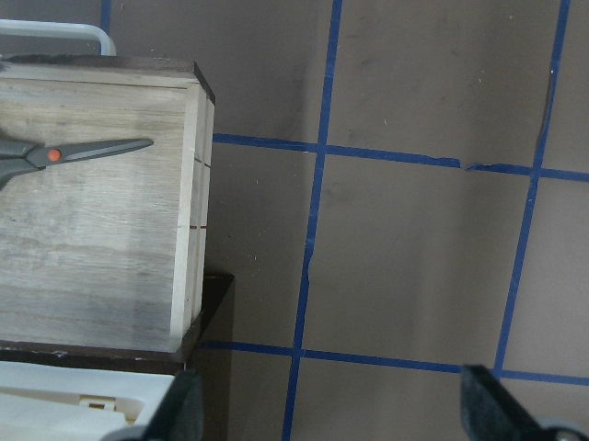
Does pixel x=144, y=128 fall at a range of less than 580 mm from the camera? Yes
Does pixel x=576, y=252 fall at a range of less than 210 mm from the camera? No
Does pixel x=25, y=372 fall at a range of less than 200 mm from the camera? No
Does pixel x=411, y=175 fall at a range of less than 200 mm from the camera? No
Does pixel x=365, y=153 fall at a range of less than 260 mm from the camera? No
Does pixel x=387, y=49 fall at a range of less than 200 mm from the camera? No
